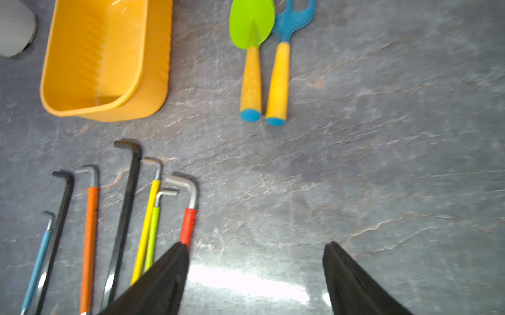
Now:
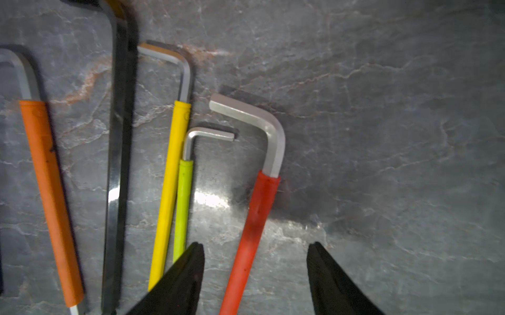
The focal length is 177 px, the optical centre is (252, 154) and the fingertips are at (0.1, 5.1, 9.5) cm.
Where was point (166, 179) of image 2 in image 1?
[146, 218]
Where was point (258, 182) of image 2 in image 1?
[186, 213]
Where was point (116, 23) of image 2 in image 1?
[133, 152]
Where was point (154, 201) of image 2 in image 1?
[140, 232]
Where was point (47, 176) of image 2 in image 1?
[90, 224]
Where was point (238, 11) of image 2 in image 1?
[179, 143]
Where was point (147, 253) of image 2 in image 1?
[132, 267]
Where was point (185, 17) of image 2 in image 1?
[160, 147]
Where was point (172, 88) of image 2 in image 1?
[153, 174]
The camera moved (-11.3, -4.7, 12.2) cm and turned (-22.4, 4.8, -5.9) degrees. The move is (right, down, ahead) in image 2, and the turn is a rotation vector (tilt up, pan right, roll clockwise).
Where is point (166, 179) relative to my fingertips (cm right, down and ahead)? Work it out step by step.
Same point in image 1: (146, 218)
Lens distortion: small, but non-square pixels can throw off triangulation
Depth ≈ 12.0 cm
Right of the camera = (x − centre x) × depth ÷ focal length = (166 − 252) × 12.0 ÷ 177 = -5.8 cm
Down from the camera = (y − centre y) × depth ÷ focal length = (179 − 154) × 12.0 ÷ 177 = 1.7 cm
From the fingertips = (right, down, depth) − fingertips = (-5.8, 1.7, 12.0) − (0.1, 5.1, 9.5) = (-5.9, -3.4, 2.5) cm
Would the fingertips close on that exact spot? no
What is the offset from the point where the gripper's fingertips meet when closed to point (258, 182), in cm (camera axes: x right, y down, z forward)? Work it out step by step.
Same point in image 1: (186, 213)
Lens distortion: small
Corrected for the turn = (186, 213) rotated by (22.4, -4.8, 5.9) degrees = (170, 135)
Shift in x = 170 − 258 = -88 px
Pixels from centre = 170 − 252 = -82 px
Depth = (focal length × move right − pixels from centre × move ahead) ÷ shift = (177 × (-11.3) − (-82) × 12.2) ÷ (-88) = (-2000.1 − (-1000.4)) ÷ (-88) = -999.7 ÷ (-88) = 11.4 cm
Right of the camera ≈ 0.4 cm
Down from the camera ≈ 1.6 cm
From the fingertips = (right, down, depth) − fingertips = (0.4, 1.6, 11.4) − (0.1, 5.1, 9.5) = (0.3, -3.5, 1.9) cm
Would the fingertips close on that exact spot? no
